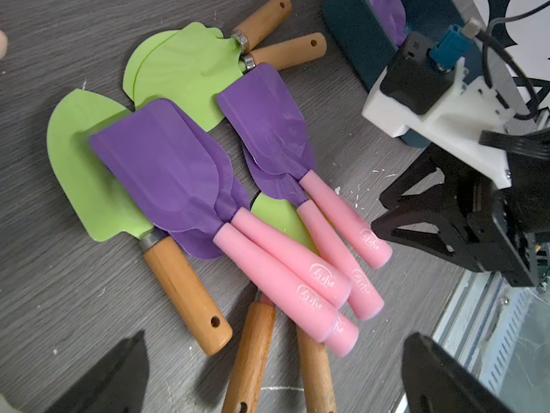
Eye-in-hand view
If a spotlight sweeping sideways lit the green blades first and then the wooden handles, which way was it moving, right or left?
1: right
2: left
Answer: 1: right
If I stand where the camera is, which way do I move my hand to go from the wooden handles to the green blades, left or right?
1: left
2: right
Answer: 1: left
